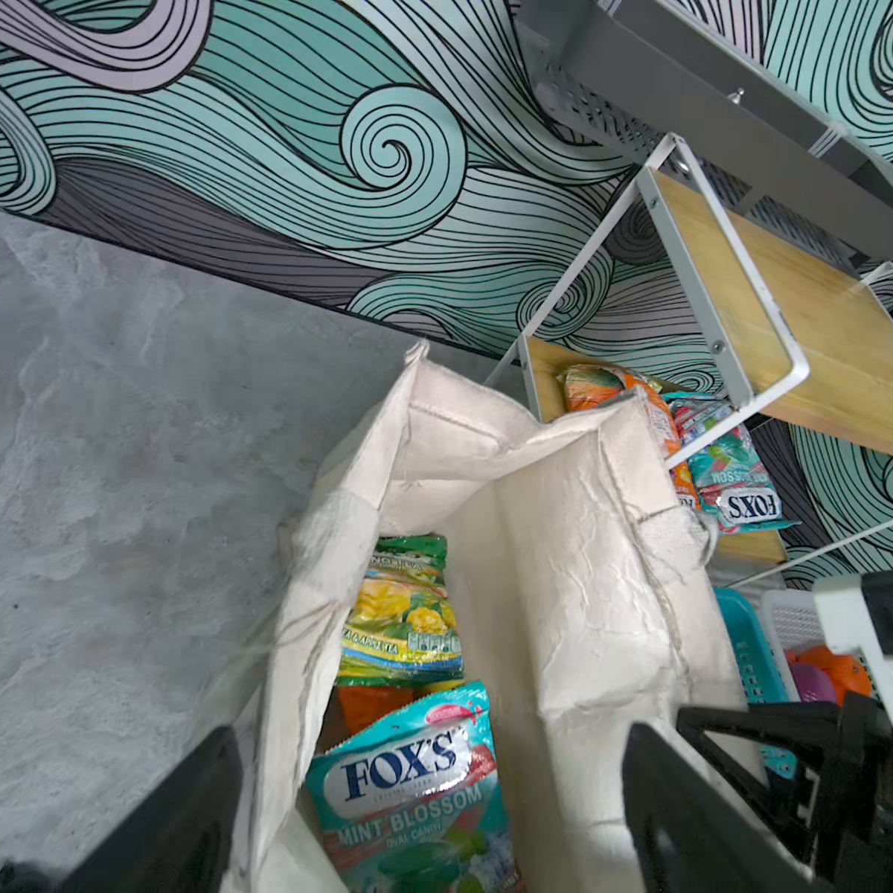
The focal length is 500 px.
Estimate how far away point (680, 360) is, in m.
0.829
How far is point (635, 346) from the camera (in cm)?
79.4
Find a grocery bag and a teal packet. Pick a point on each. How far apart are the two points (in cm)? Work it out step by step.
Grocery bag: pixel (579, 590), depth ≈ 32.4 cm
Teal packet: pixel (405, 792), depth ≈ 32.7 cm
Offset in the image plane ≈ 16.7 cm
Depth offset = 32.7 - 32.4 = 0.3 cm
Straight-line distance = √(offset in the image plane² + depth offset²) = √(16.7² + 0.3²) = 16.7 cm
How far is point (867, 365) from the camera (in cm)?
37.4
